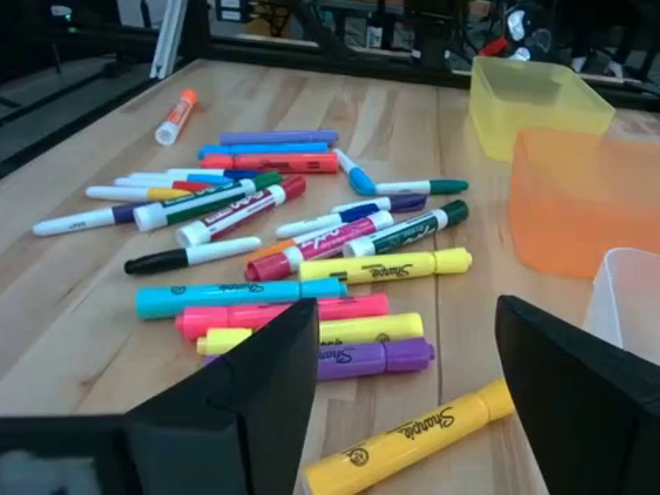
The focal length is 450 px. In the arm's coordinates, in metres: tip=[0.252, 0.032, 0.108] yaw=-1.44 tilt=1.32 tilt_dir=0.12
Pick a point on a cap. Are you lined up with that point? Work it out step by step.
Cap: pixel (409, 352)
Spot straight below the gripper: below the image
Error right in the image ≈ 0.013 m
Error up in the image ≈ 0.087 m
Image right, in the arm's axes = (cos(yaw), sin(yaw)) = (cos(-1.44), sin(-1.44)) = (0.130, -0.991)
Image up, in the arm's axes = (-sin(yaw), cos(yaw)) = (0.991, 0.130)
Move = error right · image right + error up · image up = 0.013 · (0.130, -0.991) + 0.087 · (0.991, 0.130) = (0.088, -0.002) m
Goal = tip + move = (0.252, 0.032) + (0.088, -0.002) = (0.340, 0.030) m
Distance to move = √(0.088² + (-0.002)²) = 0.088 m
Lined up (within 0.02 m)? 0.088 ≥ 0.02, so no
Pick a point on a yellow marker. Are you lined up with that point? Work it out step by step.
Yellow marker: pixel (347, 472)
Spot straight below the gripper: below the image
Error right in the image ≈ -0.017 m
Error up in the image ≈ 0.018 m
Image right, in the arm's axes = (cos(yaw), sin(yaw)) = (cos(-1.44), sin(-1.44)) = (0.130, -0.991)
Image up, in the arm's axes = (-sin(yaw), cos(yaw)) = (0.991, 0.130)
Move = error right · image right + error up · image up = -0.017 · (0.130, -0.991) + 0.018 · (0.991, 0.130) = (0.016, 0.019) m
Goal = tip + move = (0.252, 0.032) + (0.016, 0.019) = (0.268, 0.051) m
Distance to move = √(0.016² + 0.019²) = 0.025 m
Lined up (within 0.02 m)? 0.025 ≥ 0.02, so no
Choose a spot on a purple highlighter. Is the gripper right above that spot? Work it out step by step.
Purple highlighter: pixel (326, 135)
Spot straight below the gripper: below the image
Error right in the image ≈ -0.057 m
Error up in the image ≈ 0.368 m
Image right, in the arm's axes = (cos(yaw), sin(yaw)) = (cos(-1.44), sin(-1.44)) = (0.130, -0.991)
Image up, in the arm's axes = (-sin(yaw), cos(yaw)) = (0.991, 0.130)
Move = error right · image right + error up · image up = -0.057 · (0.130, -0.991) + 0.368 · (0.991, 0.130) = (0.357, 0.104) m
Goal = tip + move = (0.252, 0.032) + (0.357, 0.104) = (0.609, 0.136) m
Distance to move = √(0.357² + 0.104²) = 0.372 m
Lined up (within 0.02 m)? 0.372 ≥ 0.02, so no
